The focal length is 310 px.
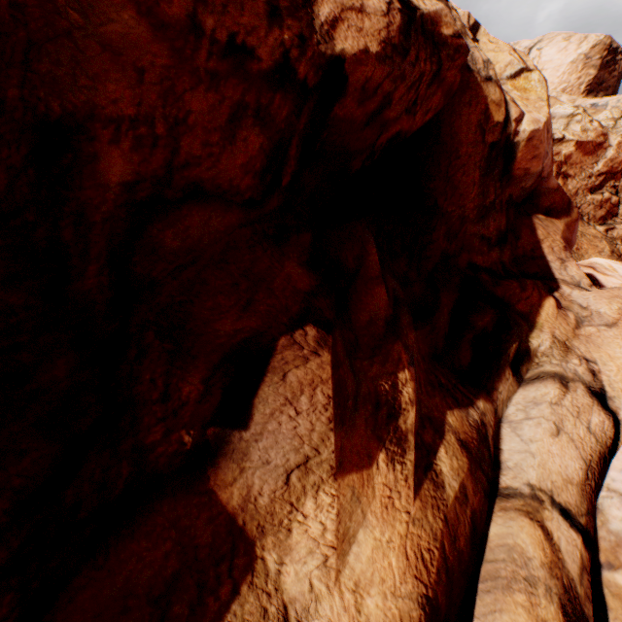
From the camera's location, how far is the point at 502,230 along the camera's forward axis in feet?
26.3

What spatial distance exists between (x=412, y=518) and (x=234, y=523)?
1.87 m

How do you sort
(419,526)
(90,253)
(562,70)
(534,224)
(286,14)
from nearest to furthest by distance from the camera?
(90,253)
(286,14)
(419,526)
(534,224)
(562,70)

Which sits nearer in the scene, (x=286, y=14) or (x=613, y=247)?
(x=286, y=14)

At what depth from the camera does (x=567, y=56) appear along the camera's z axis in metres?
74.6

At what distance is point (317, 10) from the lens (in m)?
3.09

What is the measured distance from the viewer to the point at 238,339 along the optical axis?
3004 mm

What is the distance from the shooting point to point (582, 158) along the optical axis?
63.7ft

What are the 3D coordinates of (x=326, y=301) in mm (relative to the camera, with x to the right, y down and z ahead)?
(178, -109, 3674)

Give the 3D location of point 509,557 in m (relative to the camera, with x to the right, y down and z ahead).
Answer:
(2.36, 2.93, 3.70)

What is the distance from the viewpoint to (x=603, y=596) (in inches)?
178

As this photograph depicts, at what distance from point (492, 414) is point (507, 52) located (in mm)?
10645

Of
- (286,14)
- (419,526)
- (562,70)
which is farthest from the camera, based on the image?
(562,70)

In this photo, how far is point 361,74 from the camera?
3.33 metres

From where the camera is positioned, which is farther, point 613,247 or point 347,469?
point 613,247

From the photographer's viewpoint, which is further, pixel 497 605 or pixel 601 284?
pixel 601 284

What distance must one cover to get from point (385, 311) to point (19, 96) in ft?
13.2

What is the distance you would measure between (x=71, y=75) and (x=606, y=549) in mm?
8350

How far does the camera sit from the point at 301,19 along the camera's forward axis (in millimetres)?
2961

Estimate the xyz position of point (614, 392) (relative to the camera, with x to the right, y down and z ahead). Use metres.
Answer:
(5.42, 1.45, 5.55)

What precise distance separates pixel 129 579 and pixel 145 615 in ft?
0.94

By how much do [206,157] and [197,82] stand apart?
58 cm

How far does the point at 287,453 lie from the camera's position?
2.99 metres
